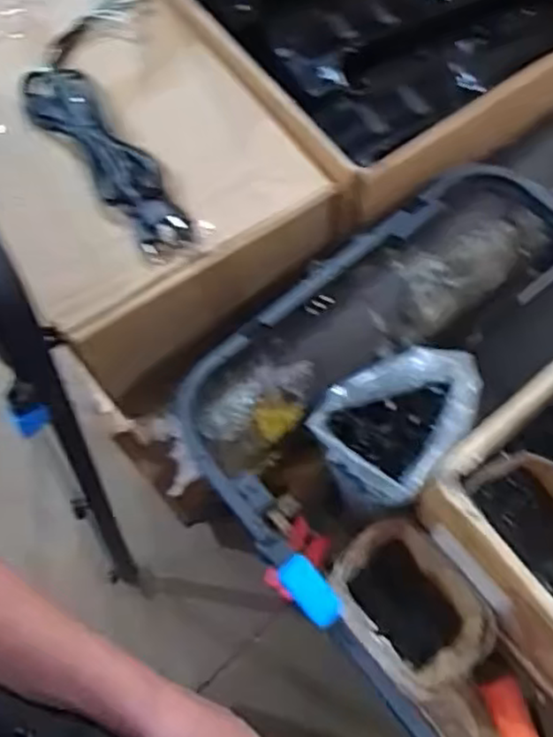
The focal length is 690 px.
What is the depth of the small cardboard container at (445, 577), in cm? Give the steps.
Opposite edges: (353, 539), (467, 677)
True size ≈ 20.0 cm
Size in the image = √((467 − 353)² + (677 − 539)²) = 179 px
Depth = focal length × true size ÷ size in the image = 690 × 20.0 ÷ 179 = 77.1 cm
